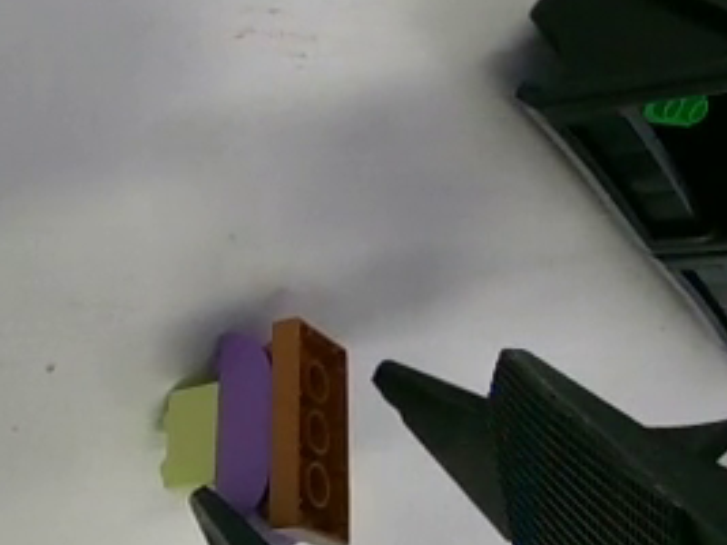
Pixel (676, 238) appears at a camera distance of forty centimetres.
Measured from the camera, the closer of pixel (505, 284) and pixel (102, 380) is pixel (102, 380).
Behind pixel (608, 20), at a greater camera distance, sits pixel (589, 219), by eleven centimetres.
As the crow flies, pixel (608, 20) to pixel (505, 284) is thirteen centimetres.
